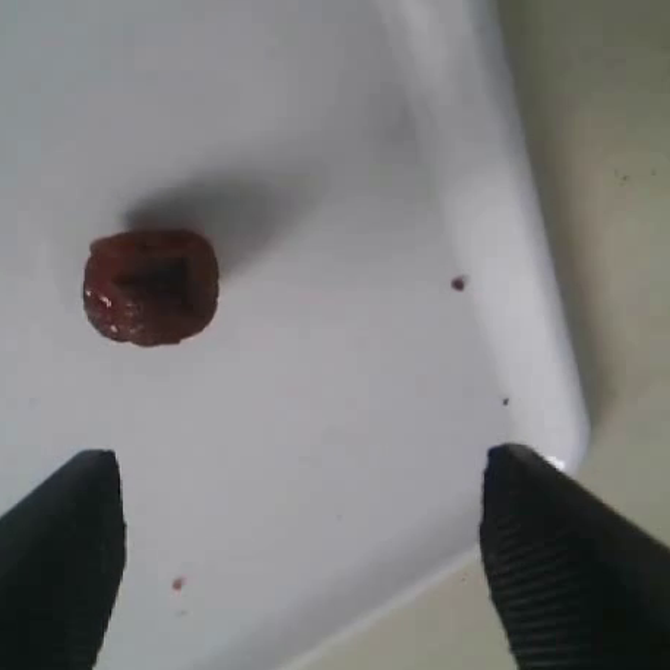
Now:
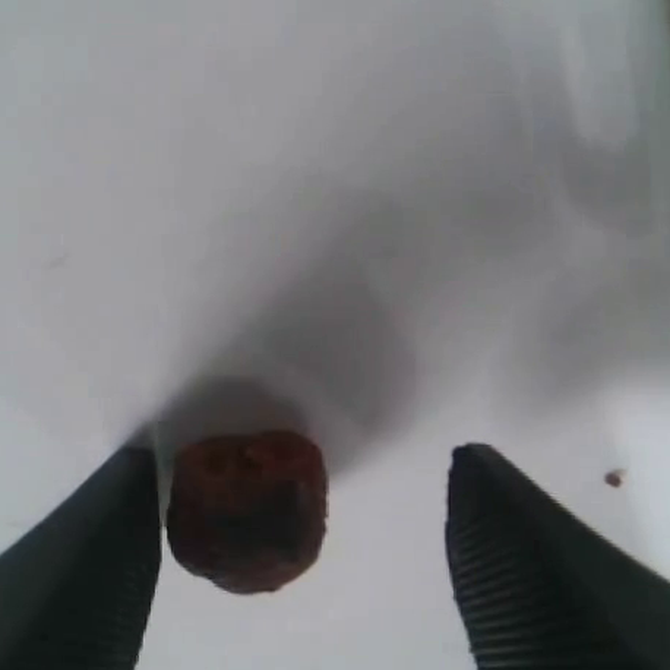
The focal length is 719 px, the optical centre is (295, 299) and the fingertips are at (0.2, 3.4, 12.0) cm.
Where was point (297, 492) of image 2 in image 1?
[187, 266]
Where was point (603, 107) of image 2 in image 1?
out of view
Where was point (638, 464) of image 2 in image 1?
[478, 268]
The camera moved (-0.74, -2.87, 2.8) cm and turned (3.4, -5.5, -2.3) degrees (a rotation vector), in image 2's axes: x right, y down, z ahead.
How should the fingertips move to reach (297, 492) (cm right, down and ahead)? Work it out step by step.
Match in image 1: (187, 266)
Lens distortion: small
With the camera's turn undone = (187, 266) rotated by (-3.4, 5.5, 2.3) degrees = (257, 306)
Shift in y = 306 - 492 = -186 px
Pixels from centre = 306 - 299 = 7 px
Depth = (focal length · move down - pixels from centre · move ahead) / shift = (719 · (-2.87) - 7 · 2.8) / (-186) = (-2063.53 - 19.6) / (-186) = -2083.13 / (-186) = 11.2 cm
Right of the camera = (x - centre x) · depth / focal length = (297 - 295) · 11.2 / 719 = 0.0 cm
Down from the camera = (y - centre y) · depth / focal length = (492 - 299) · 11.2 / 719 = 3.0 cm
Offset = (right, down, depth) - fingertips = (0.0, 3.0, 11.2) - (0.2, 3.4, 12.0) = (-0.2, -0.4, -0.8) cm
If I closed now, would that point be between the fingertips? yes
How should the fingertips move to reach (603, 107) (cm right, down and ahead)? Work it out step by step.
Match in image 1: out of view, so can't triangulate
Estimated depth ≈ 11.3 cm
Right of the camera = (x - centre x) · depth / focal length = (603 - 295) · 11.3 / 719 = 4.8 cm
Down from the camera = (y - centre y) · depth / focal length = (107 - 299) · 11.3 / 719 = -3.0 cm
Offset = (right, down, depth) - fingertips = (4.8, -3.0, 11.3) - (0.2, 3.4, 12.0) = (4.6, -6.4, -0.7) cm
If I closed now, would that point be between the fingertips? no
